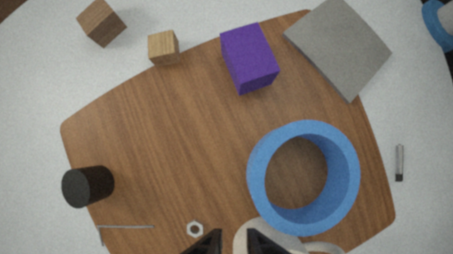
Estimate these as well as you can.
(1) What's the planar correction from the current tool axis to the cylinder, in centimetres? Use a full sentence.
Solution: You point straight at the cylinder after moving 13.3 cm left and 2.5 cm up.
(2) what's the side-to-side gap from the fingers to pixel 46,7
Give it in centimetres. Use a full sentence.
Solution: For the fingers to line up with pixel 46,7, the hand should shift 30.0 cm left.
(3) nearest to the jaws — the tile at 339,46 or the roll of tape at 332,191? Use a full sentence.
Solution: Weighing the tile at 339,46 against the roll of tape, the one closer to the hand is the roll of tape.
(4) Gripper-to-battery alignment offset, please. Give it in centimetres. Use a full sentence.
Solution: For the TCP to aim directly at the battery, the required in-plane correction is 19.5 cm right and 4.1 cm up.
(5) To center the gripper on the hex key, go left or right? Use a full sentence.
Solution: Relative to my fingers, the hex key is on my left.
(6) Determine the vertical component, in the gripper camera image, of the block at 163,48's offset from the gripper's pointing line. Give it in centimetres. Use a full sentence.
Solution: For the arm to point straight at the block at 163,48, its up/down shift in the gripper's own frame is 15.4 cm up.
